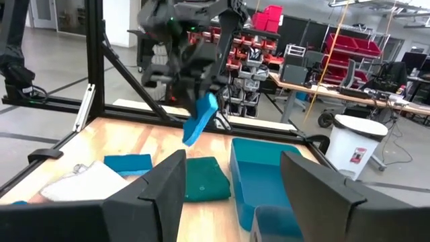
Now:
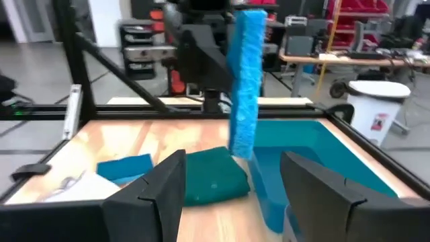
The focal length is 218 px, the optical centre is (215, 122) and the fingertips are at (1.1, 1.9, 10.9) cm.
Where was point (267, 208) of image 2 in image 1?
[242, 211]
